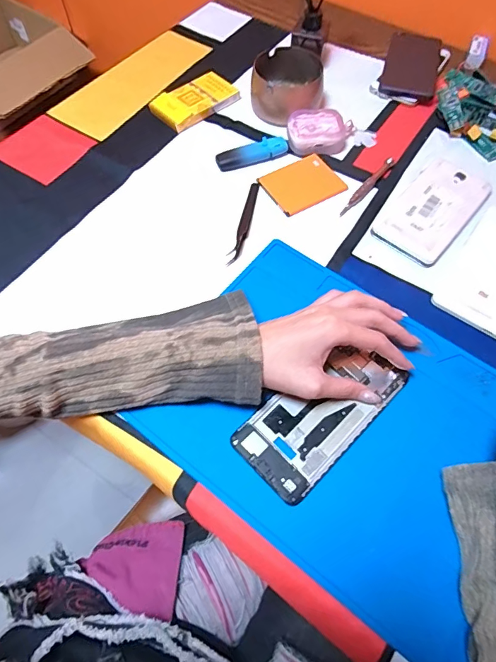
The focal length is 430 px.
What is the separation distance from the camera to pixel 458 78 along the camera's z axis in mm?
545

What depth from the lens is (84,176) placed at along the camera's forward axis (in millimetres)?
481

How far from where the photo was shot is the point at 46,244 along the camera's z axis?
432 millimetres

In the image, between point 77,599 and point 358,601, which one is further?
point 77,599

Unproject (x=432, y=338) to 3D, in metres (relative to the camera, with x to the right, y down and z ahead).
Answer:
(0.165, 0.007, 0.381)

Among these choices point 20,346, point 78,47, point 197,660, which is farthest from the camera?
point 78,47

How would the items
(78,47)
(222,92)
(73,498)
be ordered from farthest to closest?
(73,498)
(78,47)
(222,92)

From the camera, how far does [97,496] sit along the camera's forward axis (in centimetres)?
105.4

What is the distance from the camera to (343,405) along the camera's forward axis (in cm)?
35.3

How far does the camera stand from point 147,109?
0.538 meters

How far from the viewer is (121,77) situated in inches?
22.55

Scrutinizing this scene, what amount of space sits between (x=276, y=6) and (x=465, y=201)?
1.475ft

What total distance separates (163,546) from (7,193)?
1.395ft

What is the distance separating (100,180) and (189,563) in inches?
16.94

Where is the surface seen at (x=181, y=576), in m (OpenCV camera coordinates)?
(-0.070, 0.260, 0.450)

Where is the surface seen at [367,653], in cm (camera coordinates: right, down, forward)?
(8.0, 21.6, 28.5)

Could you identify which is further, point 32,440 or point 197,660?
point 32,440

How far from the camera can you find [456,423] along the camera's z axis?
1.147ft

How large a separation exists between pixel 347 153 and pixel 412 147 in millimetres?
81

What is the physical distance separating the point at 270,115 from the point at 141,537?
20.54 inches

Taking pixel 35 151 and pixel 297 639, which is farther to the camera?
pixel 35 151

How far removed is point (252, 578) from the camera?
0.466 m

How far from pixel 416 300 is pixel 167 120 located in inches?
14.05
